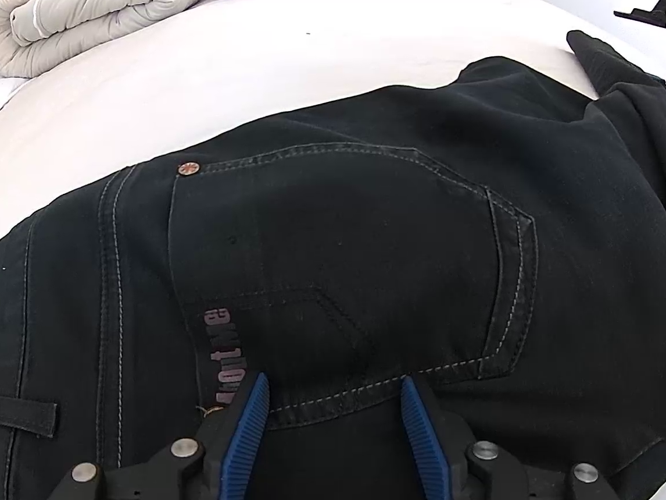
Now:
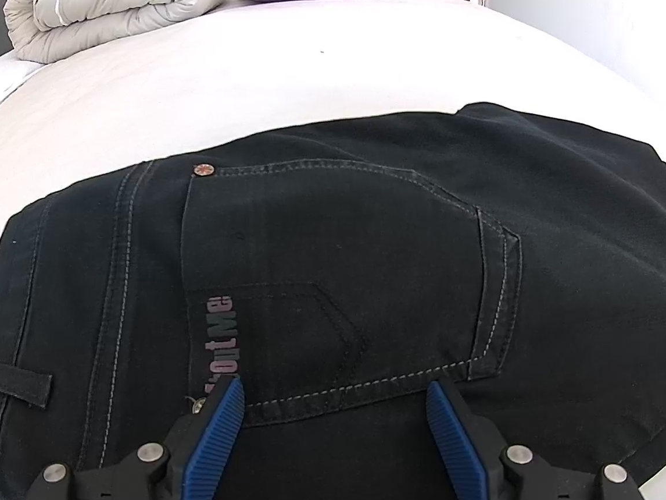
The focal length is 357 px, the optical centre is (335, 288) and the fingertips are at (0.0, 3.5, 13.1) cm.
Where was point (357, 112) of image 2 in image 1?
[352, 88]
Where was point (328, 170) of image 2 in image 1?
[321, 155]
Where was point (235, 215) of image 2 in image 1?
[225, 216]
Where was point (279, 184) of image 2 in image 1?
[269, 176]
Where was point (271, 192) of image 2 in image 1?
[261, 186]
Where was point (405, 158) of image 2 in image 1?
[405, 135]
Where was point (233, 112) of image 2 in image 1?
[221, 104]
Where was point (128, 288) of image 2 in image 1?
[123, 304]
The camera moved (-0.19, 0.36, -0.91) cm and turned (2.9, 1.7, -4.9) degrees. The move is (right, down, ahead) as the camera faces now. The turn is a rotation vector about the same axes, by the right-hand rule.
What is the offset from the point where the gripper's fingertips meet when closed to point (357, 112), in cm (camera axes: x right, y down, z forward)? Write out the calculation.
Same point in image 1: (352, 88)
Lens distortion: too large to triangulate
Depth by eye ≈ 28.0 cm
Right of the camera ≈ 1.9 cm
Down from the camera ≈ -15.2 cm
Offset = (right, down, depth) − fingertips = (1.9, -15.2, 28.0) − (0.0, 3.5, 13.1) = (1.9, -18.7, 14.9) cm
Between the fingers? no
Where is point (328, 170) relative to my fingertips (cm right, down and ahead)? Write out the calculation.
Same point in image 1: (321, 155)
Lens distortion: small
With the camera's turn undone = (321, 155) rotated by (-2.9, -1.7, 4.9) degrees = (321, 174)
Shift in x = 321 − 328 = -7 px, too small to triangulate
Depth by eye ≈ 17.6 cm
Right of the camera ≈ -0.4 cm
Down from the camera ≈ -6.1 cm
Offset = (right, down, depth) − fingertips = (-0.4, -6.1, 17.6) − (0.0, 3.5, 13.1) = (-0.4, -9.6, 4.5) cm
Between the fingers? no
